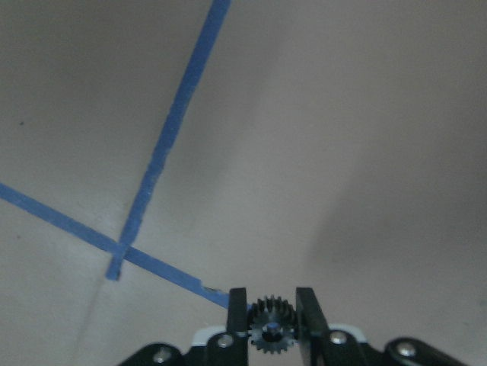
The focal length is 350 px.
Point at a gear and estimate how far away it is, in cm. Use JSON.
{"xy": [272, 323], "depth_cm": 13.5}
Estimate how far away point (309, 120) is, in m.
0.20
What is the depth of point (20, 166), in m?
0.23
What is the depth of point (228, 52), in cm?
20.6
